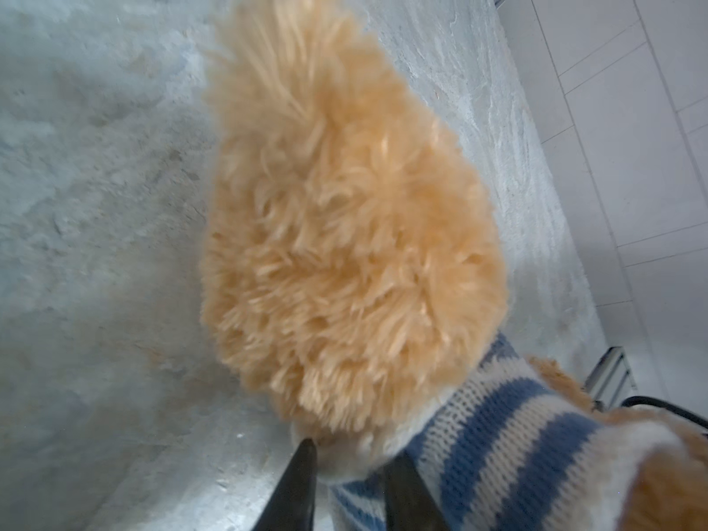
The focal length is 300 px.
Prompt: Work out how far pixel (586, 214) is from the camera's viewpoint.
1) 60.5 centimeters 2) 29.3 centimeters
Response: 1)

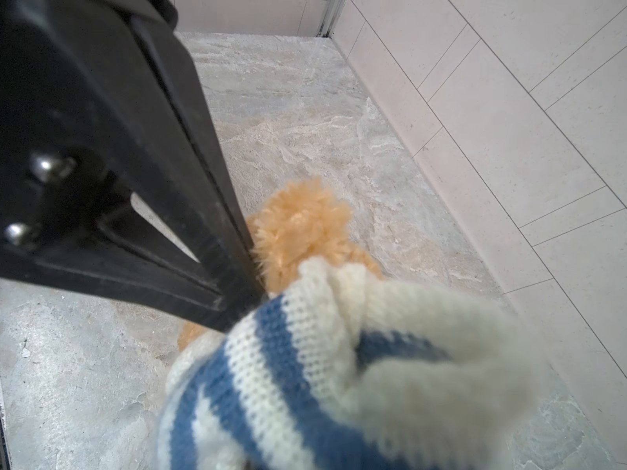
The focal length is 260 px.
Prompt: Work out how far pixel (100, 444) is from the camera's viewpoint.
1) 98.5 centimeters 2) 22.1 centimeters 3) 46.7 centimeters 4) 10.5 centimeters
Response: 2)

